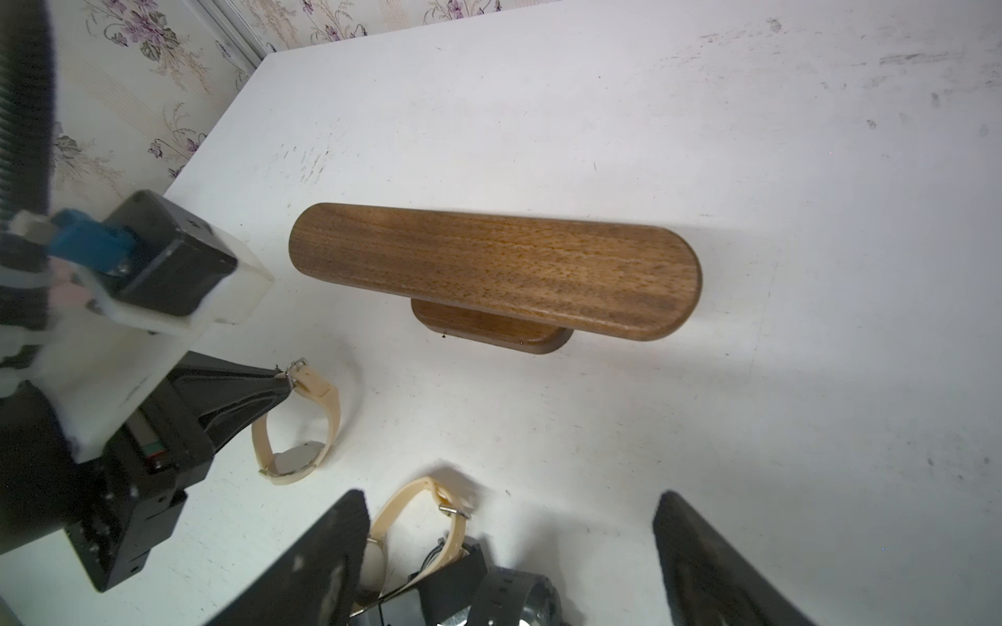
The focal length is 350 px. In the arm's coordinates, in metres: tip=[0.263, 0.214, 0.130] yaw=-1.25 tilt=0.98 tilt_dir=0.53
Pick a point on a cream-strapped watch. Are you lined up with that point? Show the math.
Cream-strapped watch: at (287, 466)
Where the gripper would land, going straight down: (570, 510)
Gap right in the image ≈ -0.195 m
Gap up in the image ≈ 0.025 m
Image right, in the arm's axes = (cos(yaw), sin(yaw)) = (cos(-1.25), sin(-1.25)) = (0.315, -0.949)
Image up, in the arm's axes = (-sin(yaw), cos(yaw)) = (0.949, 0.315)
Move = gap right * image right + gap up * image up = -0.195 * (0.315, -0.949) + 0.025 * (0.949, 0.315) = (-0.038, 0.193) m
New position = tip + move = (0.263, 0.214) + (-0.038, 0.193) = (0.225, 0.407) m
Distance to move = sqrt((-0.038)^2 + 0.193^2) = 0.197 m
Lined up (within 0.02 m)? 0.197 >= 0.02, so no
